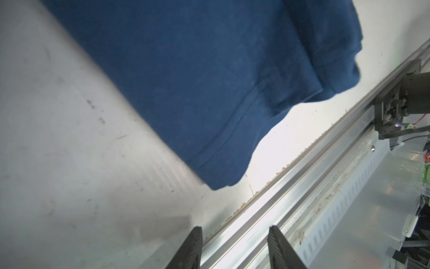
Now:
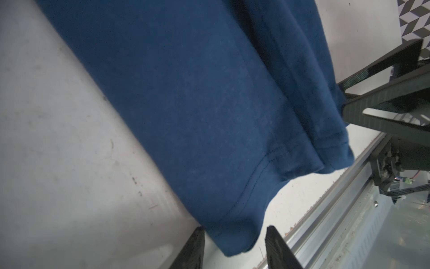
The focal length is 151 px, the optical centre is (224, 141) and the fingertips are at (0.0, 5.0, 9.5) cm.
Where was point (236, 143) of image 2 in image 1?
[218, 64]
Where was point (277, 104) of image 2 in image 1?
[270, 9]
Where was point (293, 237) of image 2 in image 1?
[284, 177]
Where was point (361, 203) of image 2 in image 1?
[358, 147]
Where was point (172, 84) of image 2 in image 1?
out of view
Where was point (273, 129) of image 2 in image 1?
[264, 49]
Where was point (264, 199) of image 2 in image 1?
[254, 134]
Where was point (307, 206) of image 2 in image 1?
[302, 149]
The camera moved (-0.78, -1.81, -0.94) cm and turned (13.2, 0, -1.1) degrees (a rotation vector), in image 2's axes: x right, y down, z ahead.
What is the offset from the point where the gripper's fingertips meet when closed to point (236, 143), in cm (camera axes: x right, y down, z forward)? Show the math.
Same point in image 1: (218, 64)
Lens distortion: small, but non-square pixels can throw off triangulation
Depth ~ 9.5 cm
Right of the camera = (x - centre x) * depth / focal length = (236 - 224) * 9.5 / 151 = 0.8 cm
Down from the camera = (y - centre y) * depth / focal length = (143 - 141) * 9.5 / 151 = 0.1 cm
From the fingertips = (right, down, depth) - fingertips = (0.8, 0.1, 9.5) - (0.0, 5.0, 9.5) = (0.8, -4.9, 0.0) cm
Would the fingertips close on that exact spot? no
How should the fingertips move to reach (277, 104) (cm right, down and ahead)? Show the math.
Same point in image 1: (270, 9)
Lens distortion: small, but non-square pixels can throw off triangulation
Depth ~ 10.1 cm
Right of the camera = (x - centre x) * depth / focal length = (277 - 224) * 10.1 / 151 = 3.5 cm
Down from the camera = (y - centre y) * depth / focal length = (104 - 141) * 10.1 / 151 = -2.5 cm
From the fingertips = (right, down, depth) - fingertips = (3.5, -2.5, 10.1) - (0.0, 5.0, 9.5) = (3.5, -7.5, 0.6) cm
Would the fingertips close on that exact spot? no
